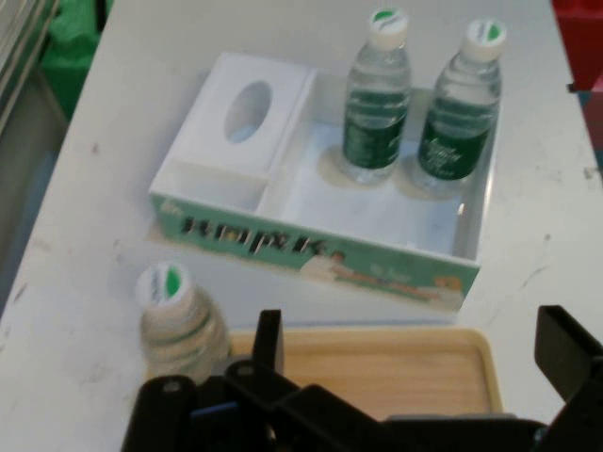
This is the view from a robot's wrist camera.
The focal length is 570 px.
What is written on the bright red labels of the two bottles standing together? The labels on those two bottles are dark green, not red.
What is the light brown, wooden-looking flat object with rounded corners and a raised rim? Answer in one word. Tray
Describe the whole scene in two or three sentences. A scuffed white tabletop holds a white and green organizer box with two clear bottles standing in its open section. A third bottle stands nearer the camera, beside a light wooden tray. Black gripper parts cover the bottom of the view, and green and red objects show beyond the table's edges.
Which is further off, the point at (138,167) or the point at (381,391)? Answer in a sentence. I think the point at (138,167).
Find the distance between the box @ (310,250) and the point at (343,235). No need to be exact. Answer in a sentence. That's roughly 5cm.
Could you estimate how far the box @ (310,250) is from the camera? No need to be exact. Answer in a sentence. I'd estimate 52cm.
